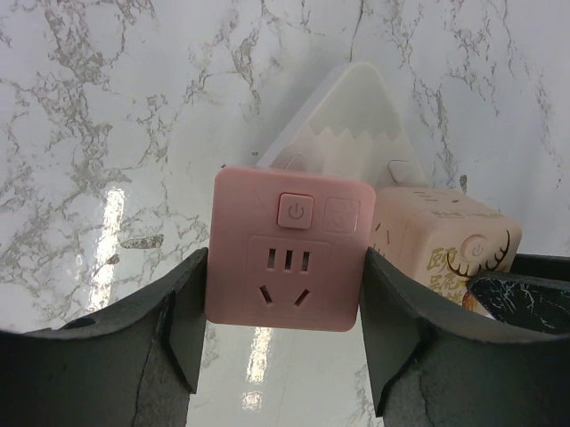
- hey which is further back, the surface at 413,241 or the surface at 77,284
- the surface at 77,284
- The surface at 384,277 is less than 2in from camera, true? Return a boolean.
- false
- how far away is the surface at 274,140 from the surface at 500,383
- approx. 8.0in
- For my depth test, please say which of the surface at 500,383 and the surface at 274,140 is the farther object.
- the surface at 274,140
- What is the depth value of the surface at 150,373?
- approx. 3.2in
- Could you check if the surface at 187,153 is closer to the camera than 21in? Return a boolean.
- true
- Roughly how far is the surface at 150,373 from the surface at 413,241 in the actual scene?
- approx. 4.8in
